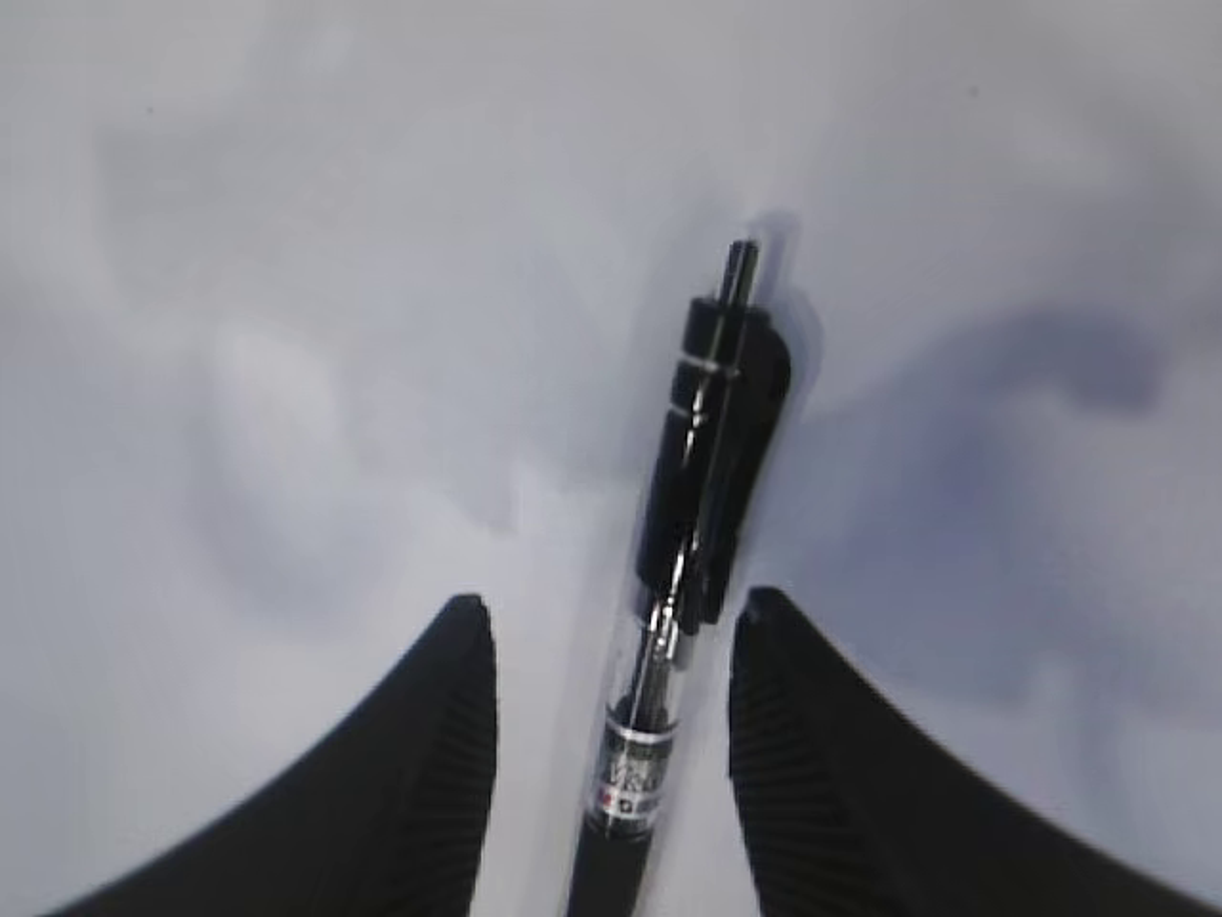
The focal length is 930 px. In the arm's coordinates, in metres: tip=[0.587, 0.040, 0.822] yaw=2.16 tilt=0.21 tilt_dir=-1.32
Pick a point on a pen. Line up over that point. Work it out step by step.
Pen: at (697, 537)
Where the gripper would land: (628, 546)
Offset right in the image ≈ 0.010 m
Offset up in the image ≈ 0.002 m
Image right, in the arm's axes = (cos(yaw), sin(yaw)) = (cos(2.16), sin(2.16)) = (-0.556, 0.831)
Image up, in the arm's axes = (-sin(yaw), cos(yaw)) = (-0.831, -0.556)
Move = offset right · image right + offset up · image up = 0.010 · (-0.556, 0.831) + 0.002 · (-0.831, -0.556) = (-0.007, 0.007) m
Goal = tip + move = (0.587, 0.040) + (-0.007, 0.007) = (0.580, 0.047) m
Distance to move = √((-0.007)² + 0.007²) = 0.010 m
Lined up to begin with (within 0.02 m)? 0.010 < 0.02, so yes
